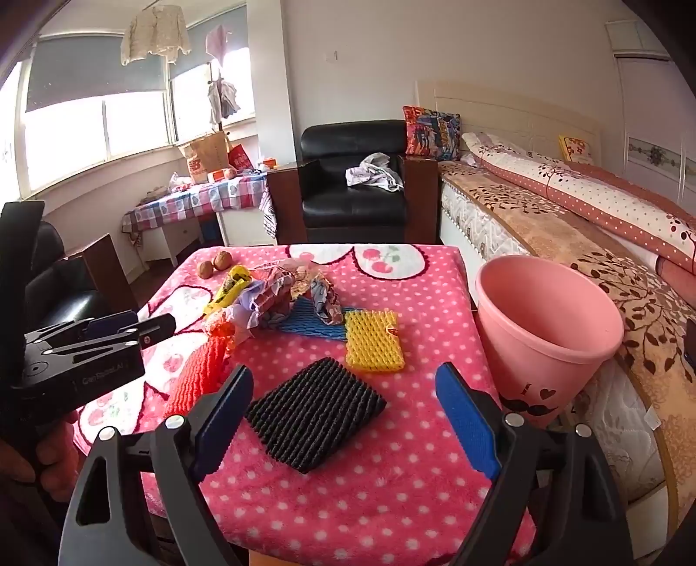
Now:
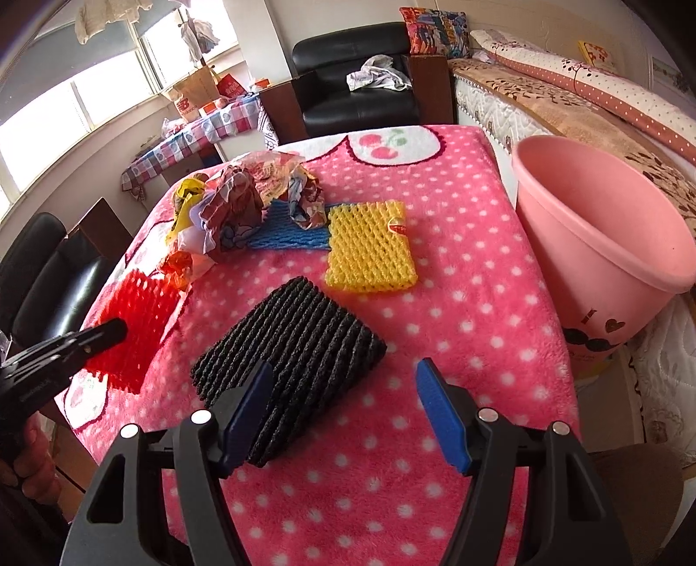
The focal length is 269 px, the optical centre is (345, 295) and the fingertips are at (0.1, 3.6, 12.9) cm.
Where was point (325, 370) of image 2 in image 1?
[351, 413]
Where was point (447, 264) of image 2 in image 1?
[424, 356]
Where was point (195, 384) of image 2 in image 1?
[248, 420]
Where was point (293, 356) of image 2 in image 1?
[329, 405]
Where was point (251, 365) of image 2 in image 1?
[298, 410]
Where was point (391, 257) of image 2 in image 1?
[388, 350]
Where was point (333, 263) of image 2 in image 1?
[351, 350]
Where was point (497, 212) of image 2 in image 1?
[460, 321]
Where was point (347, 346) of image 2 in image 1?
[364, 400]
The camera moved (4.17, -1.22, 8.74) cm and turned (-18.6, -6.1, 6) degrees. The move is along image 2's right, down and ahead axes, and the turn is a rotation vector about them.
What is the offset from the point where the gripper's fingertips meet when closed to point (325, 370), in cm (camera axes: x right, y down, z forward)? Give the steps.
Same point in image 1: (351, 413)
Lens distortion: small
Corrected for the turn = (351, 413) rotated by (18.6, 6.1, -6) degrees = (385, 317)
Shift in x = 385 - 325 = 60 px
Pixels from centre = 385 - 345 = 40 px
Depth = (focal length * move right - pixels from centre * move ahead) / shift = (269 * 4.17 - 40 * 8.74) / 60 = (1121.73 - 349.6) / 60 = 772.13 / 60 = 12.9 cm
Right of the camera = (x - centre x) * depth / focal length = (325 - 345) * 12.9 / 269 = -1.0 cm
Down from the camera = (y - centre y) * depth / focal length = (370 - 295) * 12.9 / 269 = 3.6 cm
From the fingertips = (right, down, depth) - fingertips = (-1.0, 3.6, 12.9) - (0.1, 3.6, 12.9) = (-1.1, 0.0, 0.0) cm
Would the fingertips close on that exact spot? yes
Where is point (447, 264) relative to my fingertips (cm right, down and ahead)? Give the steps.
Same point in image 1: (424, 356)
Lens distortion: small
Corrected for the turn = (424, 356) rotated by (18.6, 6.1, -6) degrees = (456, 258)
Shift in x = 456 - 447 = 9 px, too small to triangulate
Depth: about 16.6 cm
Right of the camera: about 6.7 cm
Down from the camera: about -2.0 cm
From the fingertips = (right, down, depth) - fingertips = (6.7, -2.0, 16.6) - (0.1, 3.6, 12.9) = (6.6, -5.6, 3.7) cm
Would the fingertips close on that exact spot? no
